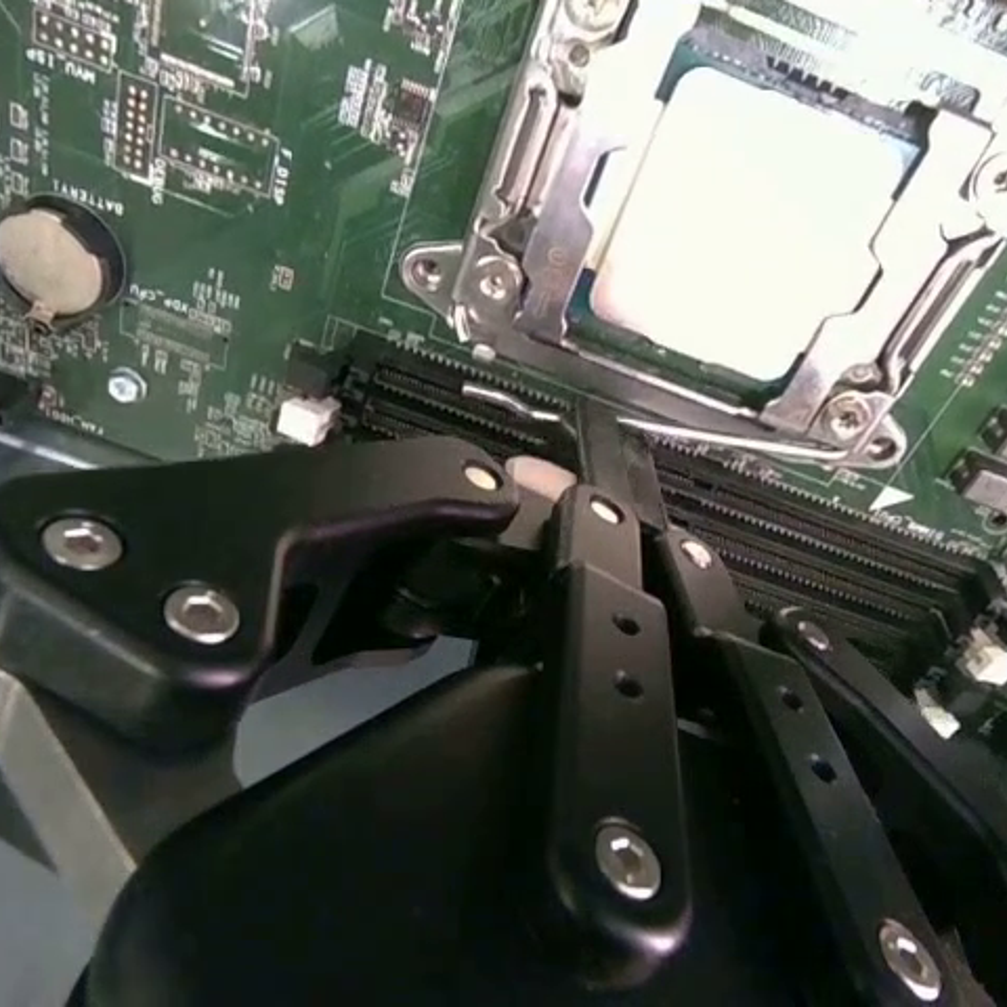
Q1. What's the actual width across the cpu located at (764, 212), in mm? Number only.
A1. 44

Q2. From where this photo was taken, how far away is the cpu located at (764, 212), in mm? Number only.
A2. 135

